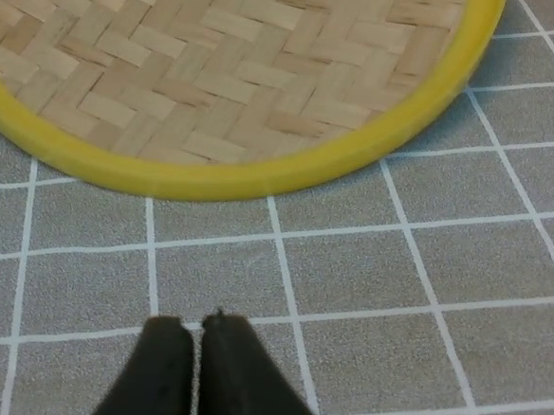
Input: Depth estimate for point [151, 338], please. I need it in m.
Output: Roughly 0.104 m
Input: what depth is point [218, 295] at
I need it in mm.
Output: Roughly 301 mm
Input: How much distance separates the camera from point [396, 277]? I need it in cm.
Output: Roughly 31.0 cm
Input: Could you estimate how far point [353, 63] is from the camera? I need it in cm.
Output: Roughly 37.7 cm
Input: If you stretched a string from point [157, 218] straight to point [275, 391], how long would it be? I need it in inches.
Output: Roughly 9.3 in
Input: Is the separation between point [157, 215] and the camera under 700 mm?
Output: Yep
